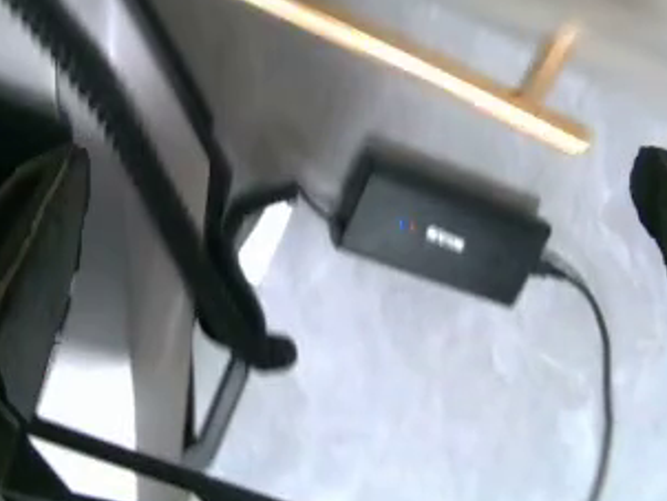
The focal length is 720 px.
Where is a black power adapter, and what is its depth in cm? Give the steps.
Pixel: (445, 221)
Edges: (423, 277), (458, 177)
Span in pixels = √((458 − 423)² + (277 − 177)²) = 106 px
True span ≈ 11.8 cm
Depth = focal length × true span ÷ span in pixels = 720 × 11.8 ÷ 106 = 80.2 cm
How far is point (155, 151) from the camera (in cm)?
47.0
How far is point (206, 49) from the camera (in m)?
0.687
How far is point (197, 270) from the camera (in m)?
0.512
